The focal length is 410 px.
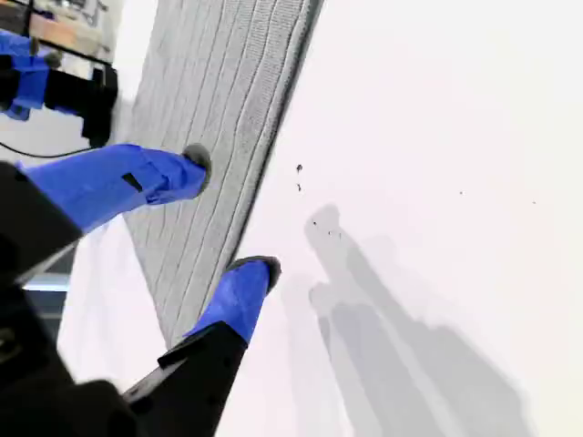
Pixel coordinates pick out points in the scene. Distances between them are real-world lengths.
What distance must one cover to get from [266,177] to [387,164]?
0.234 feet

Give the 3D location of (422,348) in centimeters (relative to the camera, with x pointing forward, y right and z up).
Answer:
(10.6, 3.3, -3.3)

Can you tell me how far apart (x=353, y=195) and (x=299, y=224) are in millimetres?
30

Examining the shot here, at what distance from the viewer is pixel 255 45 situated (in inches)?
8.23

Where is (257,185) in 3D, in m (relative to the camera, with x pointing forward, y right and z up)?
(0.190, -0.017, 0.015)

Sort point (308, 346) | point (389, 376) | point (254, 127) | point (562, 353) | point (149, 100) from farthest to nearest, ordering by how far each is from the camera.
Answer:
1. point (149, 100)
2. point (254, 127)
3. point (308, 346)
4. point (389, 376)
5. point (562, 353)

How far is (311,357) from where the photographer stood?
0.14 metres

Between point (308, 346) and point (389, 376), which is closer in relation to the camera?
point (389, 376)

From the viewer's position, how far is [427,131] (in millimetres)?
117

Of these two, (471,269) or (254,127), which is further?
(254,127)

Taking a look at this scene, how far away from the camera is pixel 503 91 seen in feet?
0.33

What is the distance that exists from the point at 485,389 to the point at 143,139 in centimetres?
35.3

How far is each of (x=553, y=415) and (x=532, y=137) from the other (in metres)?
0.06

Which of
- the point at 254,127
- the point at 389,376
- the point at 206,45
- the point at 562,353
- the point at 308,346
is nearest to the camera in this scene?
the point at 562,353

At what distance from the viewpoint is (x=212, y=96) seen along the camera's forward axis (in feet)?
0.81

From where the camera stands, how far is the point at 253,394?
0.522 ft

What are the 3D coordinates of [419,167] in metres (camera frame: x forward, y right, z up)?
(0.117, 0.035, 0.014)

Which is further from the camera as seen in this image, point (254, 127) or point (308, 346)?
point (254, 127)

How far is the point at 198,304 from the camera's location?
21.5 cm

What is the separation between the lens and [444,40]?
4.63 inches

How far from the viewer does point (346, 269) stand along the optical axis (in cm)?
13.3

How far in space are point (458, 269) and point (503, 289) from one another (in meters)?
0.01

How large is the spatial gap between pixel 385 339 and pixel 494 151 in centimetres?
5.7
